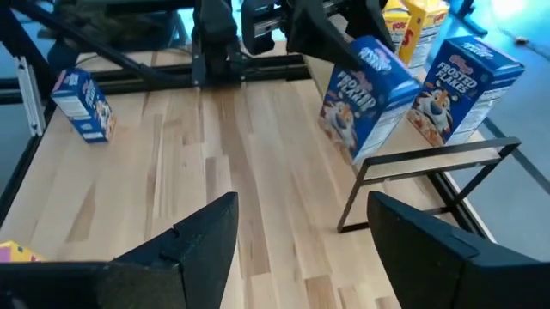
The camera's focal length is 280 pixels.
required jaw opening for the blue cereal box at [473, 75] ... 83 mm.
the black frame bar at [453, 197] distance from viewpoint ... 473 mm.
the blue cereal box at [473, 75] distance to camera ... 294 mm.
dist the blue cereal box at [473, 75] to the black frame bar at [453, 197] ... 255 mm.
